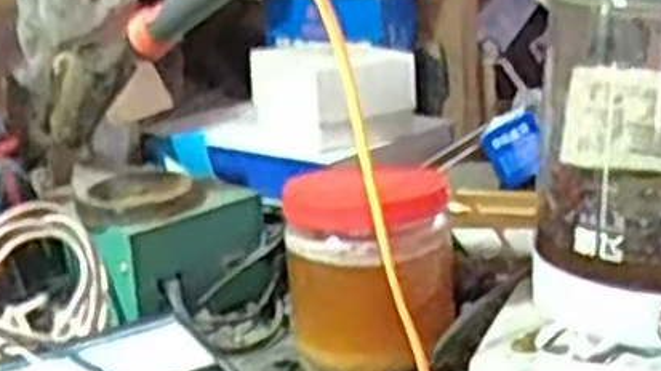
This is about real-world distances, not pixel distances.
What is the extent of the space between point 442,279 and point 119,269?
0.204m

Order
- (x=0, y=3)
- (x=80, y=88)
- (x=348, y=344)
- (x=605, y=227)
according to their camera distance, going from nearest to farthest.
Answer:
(x=605, y=227) < (x=348, y=344) < (x=80, y=88) < (x=0, y=3)

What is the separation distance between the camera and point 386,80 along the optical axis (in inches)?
32.38

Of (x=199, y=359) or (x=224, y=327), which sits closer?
(x=199, y=359)

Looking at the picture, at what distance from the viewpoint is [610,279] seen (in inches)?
21.94

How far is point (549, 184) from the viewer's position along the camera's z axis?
2.025ft

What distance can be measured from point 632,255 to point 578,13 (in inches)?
4.90

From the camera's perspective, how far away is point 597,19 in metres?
0.542

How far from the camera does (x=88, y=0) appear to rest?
2.630 ft

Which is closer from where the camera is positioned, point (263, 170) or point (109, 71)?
point (109, 71)

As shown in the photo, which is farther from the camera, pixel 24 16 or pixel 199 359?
pixel 24 16

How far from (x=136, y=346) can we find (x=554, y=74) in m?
0.264

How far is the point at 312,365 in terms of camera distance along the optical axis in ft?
2.061

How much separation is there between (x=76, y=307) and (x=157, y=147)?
0.203m

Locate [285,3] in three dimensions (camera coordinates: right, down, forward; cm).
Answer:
(-4.2, -17.2, 106.6)

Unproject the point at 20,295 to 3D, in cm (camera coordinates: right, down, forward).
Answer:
(-19.3, 6.8, 69.0)

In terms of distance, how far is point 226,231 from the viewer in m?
0.716

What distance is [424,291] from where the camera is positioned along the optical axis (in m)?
0.618

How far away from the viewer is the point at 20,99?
809 millimetres

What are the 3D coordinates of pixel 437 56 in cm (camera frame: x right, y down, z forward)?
(10.7, -12.7, 110.0)

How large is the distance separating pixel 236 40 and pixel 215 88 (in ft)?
0.201

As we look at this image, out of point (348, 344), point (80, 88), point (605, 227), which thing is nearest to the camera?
point (605, 227)
